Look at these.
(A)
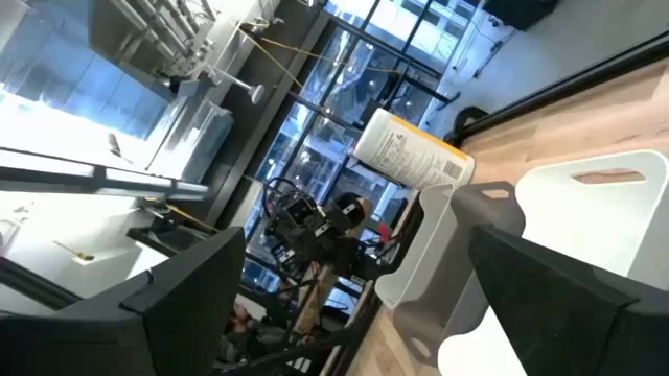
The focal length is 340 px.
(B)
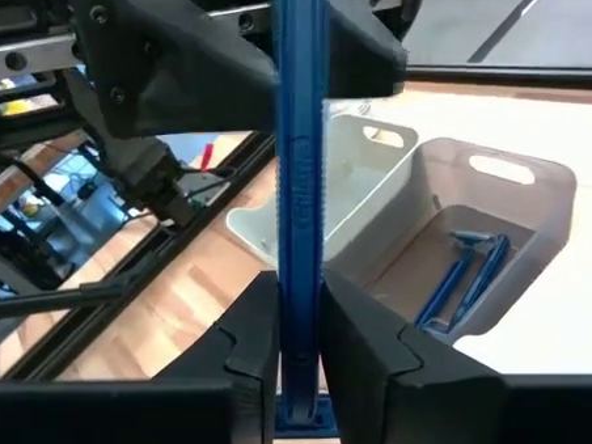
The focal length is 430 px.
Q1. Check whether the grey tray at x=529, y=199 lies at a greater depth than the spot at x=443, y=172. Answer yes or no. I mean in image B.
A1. No.

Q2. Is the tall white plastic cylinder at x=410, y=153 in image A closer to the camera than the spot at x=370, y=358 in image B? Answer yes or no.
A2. No.

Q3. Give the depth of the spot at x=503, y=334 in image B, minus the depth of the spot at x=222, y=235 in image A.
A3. 193 millimetres.

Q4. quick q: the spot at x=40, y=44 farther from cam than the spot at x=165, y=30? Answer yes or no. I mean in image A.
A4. No.

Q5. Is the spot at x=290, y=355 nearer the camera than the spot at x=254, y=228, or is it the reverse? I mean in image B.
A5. The spot at x=290, y=355.

